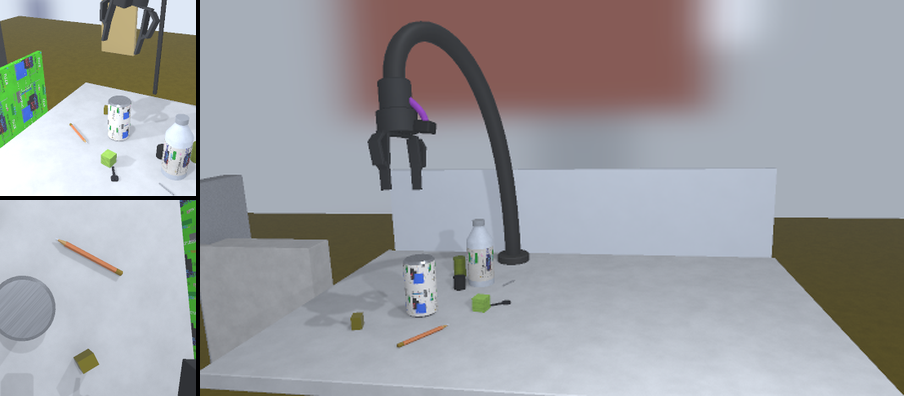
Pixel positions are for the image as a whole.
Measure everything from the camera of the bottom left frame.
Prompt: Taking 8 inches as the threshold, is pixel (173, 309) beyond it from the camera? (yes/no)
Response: yes

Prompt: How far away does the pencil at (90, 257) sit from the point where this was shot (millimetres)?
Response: approximately 389 millimetres

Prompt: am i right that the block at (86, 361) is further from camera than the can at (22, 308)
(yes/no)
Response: yes

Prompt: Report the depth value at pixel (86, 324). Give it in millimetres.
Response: approximately 402 millimetres

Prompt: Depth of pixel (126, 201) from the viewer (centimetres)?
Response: approximately 41.1 centimetres

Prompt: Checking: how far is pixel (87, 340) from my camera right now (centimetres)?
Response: approximately 40.4 centimetres

